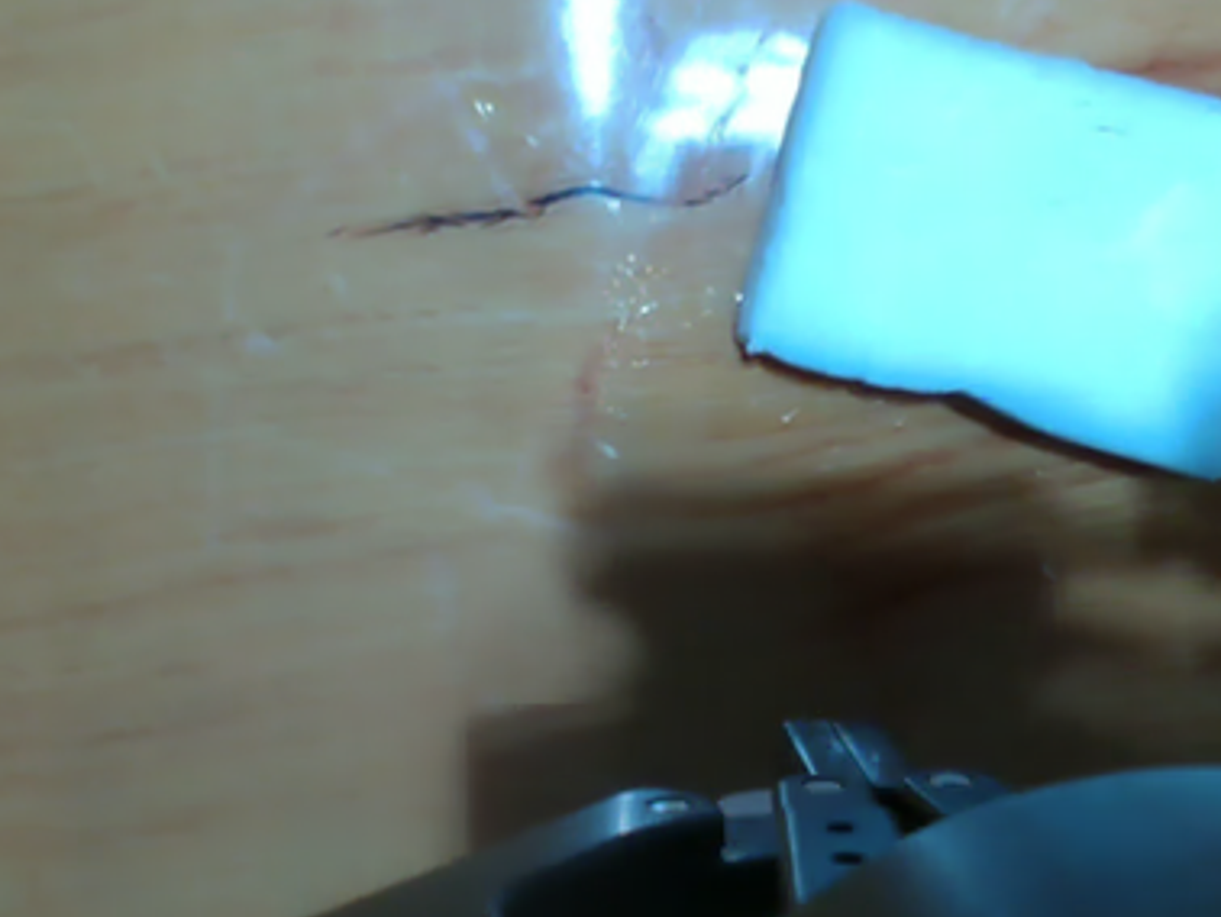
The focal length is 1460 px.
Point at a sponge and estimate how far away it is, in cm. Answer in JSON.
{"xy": [1044, 221], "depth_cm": 26.2}
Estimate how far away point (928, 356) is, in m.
0.270
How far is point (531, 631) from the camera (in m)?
0.303
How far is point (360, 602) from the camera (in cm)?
30.3
